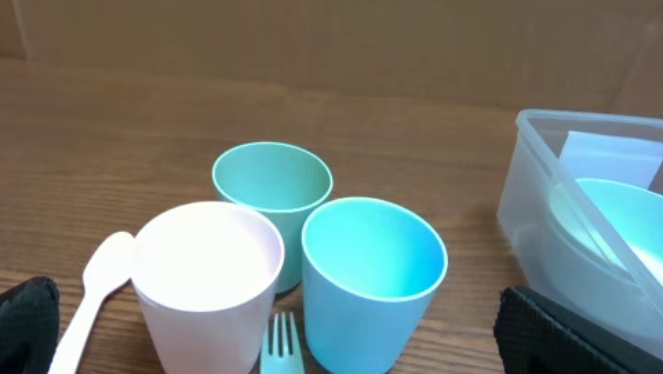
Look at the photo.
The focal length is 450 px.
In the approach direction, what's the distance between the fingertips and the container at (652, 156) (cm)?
~24.7 centimetres
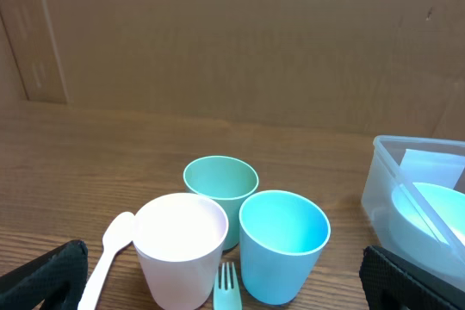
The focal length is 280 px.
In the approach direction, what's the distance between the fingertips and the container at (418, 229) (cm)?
~12.3 centimetres
